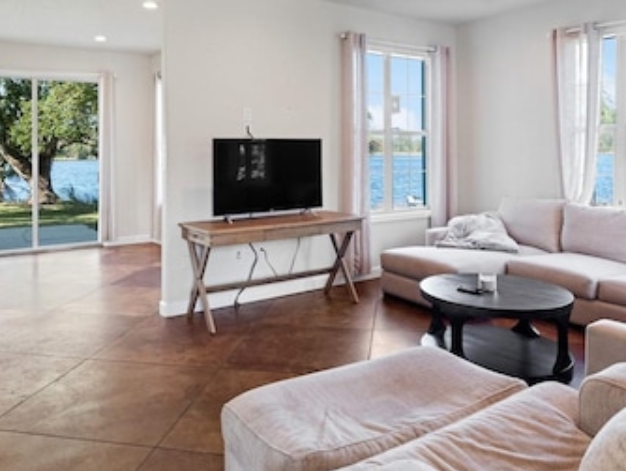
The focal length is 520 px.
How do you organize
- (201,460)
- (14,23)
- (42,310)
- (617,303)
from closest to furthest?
(201,460)
(617,303)
(42,310)
(14,23)

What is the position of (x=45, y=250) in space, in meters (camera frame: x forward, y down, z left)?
(6.58, 0.15, 3.39)

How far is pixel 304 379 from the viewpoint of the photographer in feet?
6.62

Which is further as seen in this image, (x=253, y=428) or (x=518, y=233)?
(x=518, y=233)

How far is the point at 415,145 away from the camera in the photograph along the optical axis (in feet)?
18.3

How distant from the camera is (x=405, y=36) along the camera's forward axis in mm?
5220

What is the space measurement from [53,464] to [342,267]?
2.82 meters

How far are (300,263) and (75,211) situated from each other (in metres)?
3.81

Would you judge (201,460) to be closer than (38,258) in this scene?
Yes

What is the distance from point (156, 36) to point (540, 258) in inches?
190

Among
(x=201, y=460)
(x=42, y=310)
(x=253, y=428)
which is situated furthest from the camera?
(x=42, y=310)

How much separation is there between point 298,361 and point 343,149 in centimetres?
223

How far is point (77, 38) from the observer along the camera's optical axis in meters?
5.94

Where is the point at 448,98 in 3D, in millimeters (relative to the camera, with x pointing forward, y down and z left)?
(5472, -1498, -1456)

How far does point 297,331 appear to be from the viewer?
152 inches

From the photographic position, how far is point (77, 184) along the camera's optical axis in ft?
22.7

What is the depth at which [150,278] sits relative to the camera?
534 cm

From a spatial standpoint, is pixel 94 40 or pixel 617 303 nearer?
pixel 617 303

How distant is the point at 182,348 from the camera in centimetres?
352

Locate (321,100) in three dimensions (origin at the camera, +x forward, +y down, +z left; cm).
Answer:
(474, -129, -7)

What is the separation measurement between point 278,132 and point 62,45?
3.74m

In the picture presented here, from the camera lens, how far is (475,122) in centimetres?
557

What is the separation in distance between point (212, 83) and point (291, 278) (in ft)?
6.06
